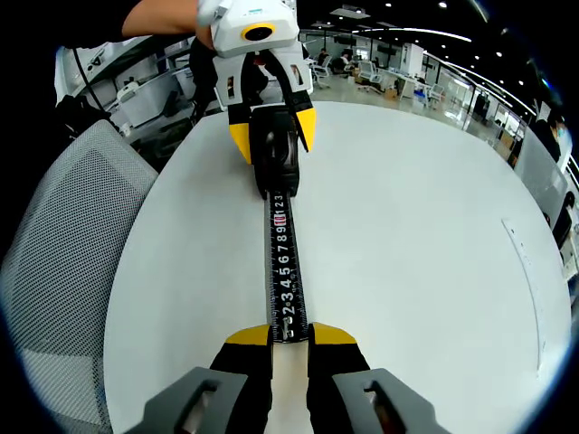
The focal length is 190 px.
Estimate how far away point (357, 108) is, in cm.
40.5
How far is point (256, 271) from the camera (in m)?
0.154
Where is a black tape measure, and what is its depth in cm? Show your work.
Pixel: (286, 289)
Opposite edges: (270, 268), (299, 265)
Size in the image = sqrt((299 - 270)^2 + (268 - 265)^2) = 29 px
True size ≈ 2.1 cm
Distance = focal length * true size / size in the image = 190 * 2.1 / 29 = 13.8 cm
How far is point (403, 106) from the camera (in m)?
2.609
